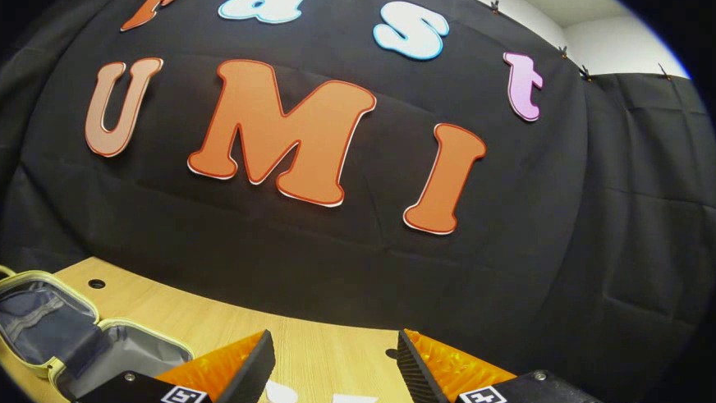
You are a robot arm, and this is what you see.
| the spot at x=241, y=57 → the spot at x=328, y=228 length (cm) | 49.8 |
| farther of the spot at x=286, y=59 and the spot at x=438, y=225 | spot at x=438, y=225 |
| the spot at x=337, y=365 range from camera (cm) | 48.4 |
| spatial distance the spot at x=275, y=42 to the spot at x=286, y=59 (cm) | 6.5 |
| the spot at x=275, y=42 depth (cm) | 47.9 |
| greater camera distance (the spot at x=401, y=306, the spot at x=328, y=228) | spot at x=401, y=306 |
